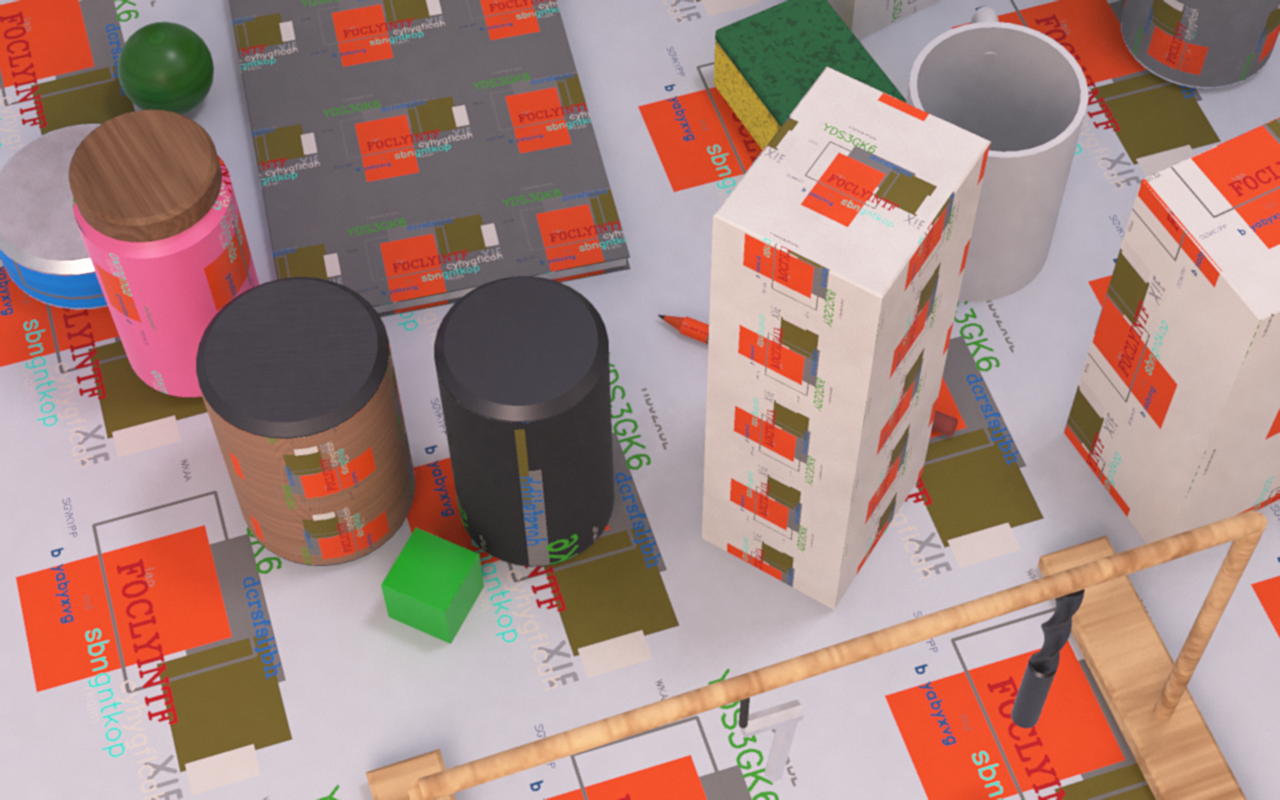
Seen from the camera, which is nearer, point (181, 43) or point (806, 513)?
point (806, 513)

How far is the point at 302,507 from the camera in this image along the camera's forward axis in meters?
0.833

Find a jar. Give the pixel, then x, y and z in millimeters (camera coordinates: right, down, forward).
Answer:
[160, 238], at (-188, -63, 828)

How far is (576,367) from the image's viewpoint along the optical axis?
78.5 centimetres

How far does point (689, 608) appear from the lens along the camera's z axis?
86.7cm

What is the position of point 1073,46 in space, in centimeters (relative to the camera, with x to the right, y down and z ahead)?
(21.2, -17.3, 103.0)

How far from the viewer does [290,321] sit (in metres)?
0.812

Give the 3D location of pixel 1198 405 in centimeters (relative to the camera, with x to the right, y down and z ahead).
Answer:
(21.0, 0.2, 79.3)

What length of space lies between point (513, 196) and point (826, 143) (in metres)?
0.285

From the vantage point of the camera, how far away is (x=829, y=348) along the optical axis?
71.9cm

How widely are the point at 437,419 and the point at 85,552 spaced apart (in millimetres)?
158

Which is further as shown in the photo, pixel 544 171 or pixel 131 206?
pixel 544 171

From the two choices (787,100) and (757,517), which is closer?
(757,517)

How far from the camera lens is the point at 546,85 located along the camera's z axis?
1.007 meters

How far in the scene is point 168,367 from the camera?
899 mm

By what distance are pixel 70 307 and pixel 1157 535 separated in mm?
484

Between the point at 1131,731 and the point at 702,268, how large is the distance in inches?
11.20

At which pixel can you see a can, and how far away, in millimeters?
(308,419), 788 millimeters

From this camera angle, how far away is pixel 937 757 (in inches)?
32.73
